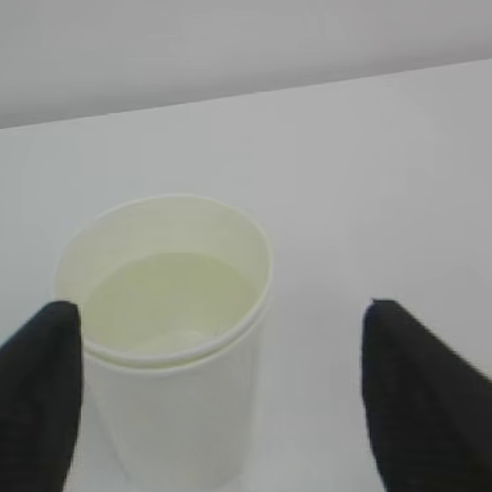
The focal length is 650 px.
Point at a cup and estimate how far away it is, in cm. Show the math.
Location: (165, 277)
Endpoints: (136, 481), (174, 195)
Size in pixels = sqrt((174 - 136)**2 + (481 - 195)**2) = 289 px
True size ~ 10.1 cm
Depth = focal length * true size / size in pixels = 650 * 10.1 / 289 = 22.7 cm
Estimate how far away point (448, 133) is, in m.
0.41
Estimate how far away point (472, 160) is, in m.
0.39
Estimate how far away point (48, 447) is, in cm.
9.4
